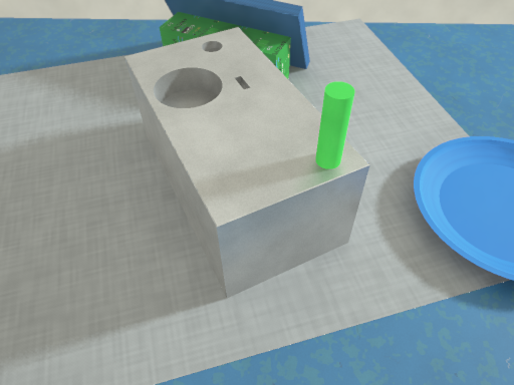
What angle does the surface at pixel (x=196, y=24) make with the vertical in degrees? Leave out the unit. 90
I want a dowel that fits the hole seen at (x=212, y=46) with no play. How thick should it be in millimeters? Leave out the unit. 15
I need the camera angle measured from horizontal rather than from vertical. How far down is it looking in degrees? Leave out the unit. 49
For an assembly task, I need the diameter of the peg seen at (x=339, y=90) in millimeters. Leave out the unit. 14
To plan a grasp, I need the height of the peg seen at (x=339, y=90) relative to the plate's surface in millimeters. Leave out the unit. 46
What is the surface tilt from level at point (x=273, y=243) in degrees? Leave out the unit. 90
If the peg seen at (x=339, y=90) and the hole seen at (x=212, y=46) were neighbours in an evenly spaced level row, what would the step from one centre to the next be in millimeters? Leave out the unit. 140
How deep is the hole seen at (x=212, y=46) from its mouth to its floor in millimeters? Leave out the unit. 6
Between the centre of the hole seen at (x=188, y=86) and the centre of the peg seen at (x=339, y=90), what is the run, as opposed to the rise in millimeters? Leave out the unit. 109
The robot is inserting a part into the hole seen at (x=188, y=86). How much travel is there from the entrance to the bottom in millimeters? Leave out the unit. 18
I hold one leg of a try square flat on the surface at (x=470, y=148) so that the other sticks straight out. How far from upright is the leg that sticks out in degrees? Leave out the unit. 32
